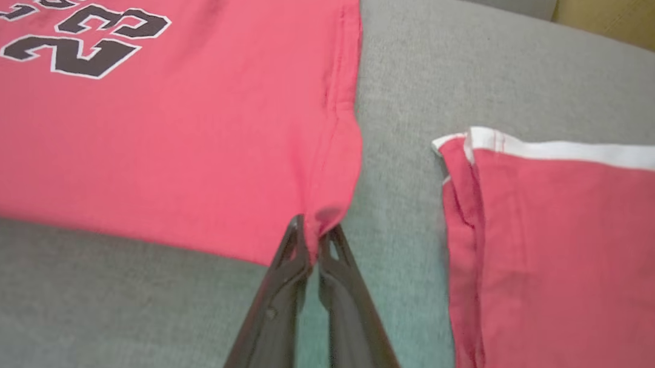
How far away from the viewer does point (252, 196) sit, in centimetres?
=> Approx. 14.5 cm
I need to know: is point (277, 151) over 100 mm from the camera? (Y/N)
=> Y
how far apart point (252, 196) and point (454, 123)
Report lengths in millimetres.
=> Approx. 134 mm
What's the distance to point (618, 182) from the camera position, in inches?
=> Approx. 5.7 in
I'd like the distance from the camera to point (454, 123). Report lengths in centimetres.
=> Approx. 19.4 cm
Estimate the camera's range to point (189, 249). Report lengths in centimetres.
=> Approx. 13.5 cm
